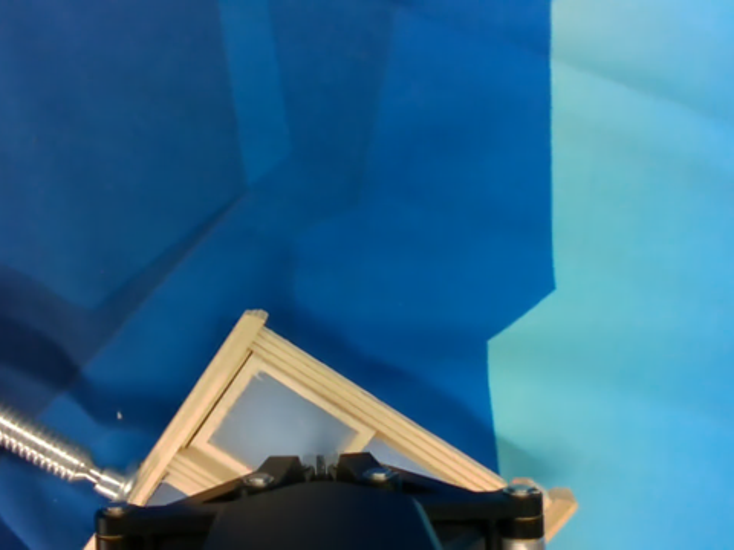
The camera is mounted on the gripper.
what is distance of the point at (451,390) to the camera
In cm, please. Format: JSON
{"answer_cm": 28.1}
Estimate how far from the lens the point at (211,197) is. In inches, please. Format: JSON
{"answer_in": 10.2}
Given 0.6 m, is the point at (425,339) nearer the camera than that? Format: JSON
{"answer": true}
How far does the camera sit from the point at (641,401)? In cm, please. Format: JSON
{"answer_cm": 28.3}
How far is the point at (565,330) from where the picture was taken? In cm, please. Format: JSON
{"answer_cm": 27.5}
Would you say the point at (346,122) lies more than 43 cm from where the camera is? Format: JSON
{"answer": false}
